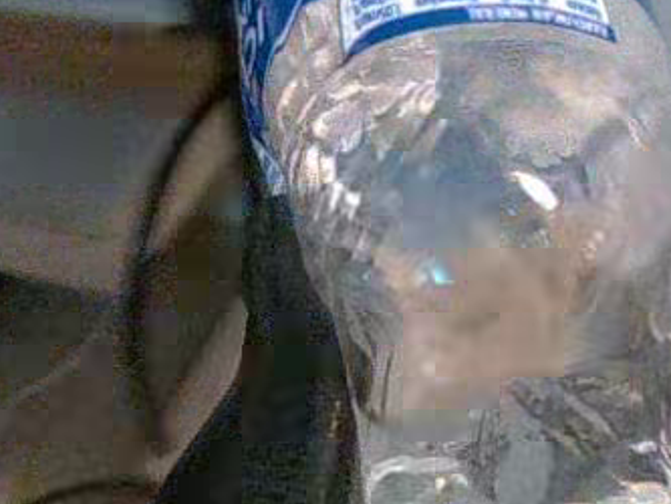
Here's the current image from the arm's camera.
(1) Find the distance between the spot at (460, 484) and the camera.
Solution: 75 millimetres
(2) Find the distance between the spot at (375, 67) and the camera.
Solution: 74 millimetres
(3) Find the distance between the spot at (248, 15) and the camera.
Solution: 91 millimetres
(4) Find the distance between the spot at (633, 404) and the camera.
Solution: 69 millimetres
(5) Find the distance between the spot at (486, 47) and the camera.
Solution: 71 millimetres
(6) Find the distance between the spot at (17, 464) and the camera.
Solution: 927 millimetres
